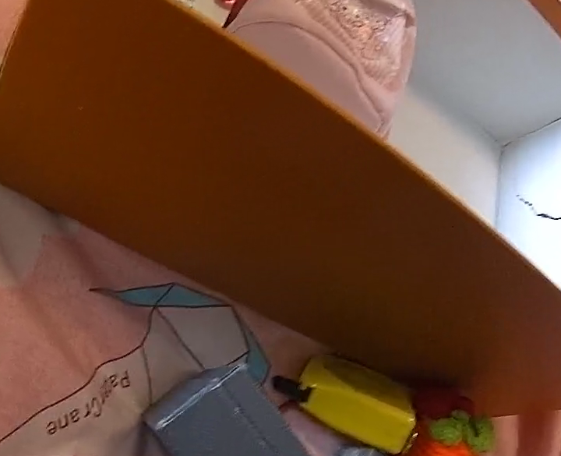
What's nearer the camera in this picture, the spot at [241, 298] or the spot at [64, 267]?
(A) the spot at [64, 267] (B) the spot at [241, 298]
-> A
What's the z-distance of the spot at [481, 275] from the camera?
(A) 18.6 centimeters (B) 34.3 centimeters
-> A
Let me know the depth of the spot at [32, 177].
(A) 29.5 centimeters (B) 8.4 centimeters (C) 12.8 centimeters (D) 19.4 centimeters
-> D
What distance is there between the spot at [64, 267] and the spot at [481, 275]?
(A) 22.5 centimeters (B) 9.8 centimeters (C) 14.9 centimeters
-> C
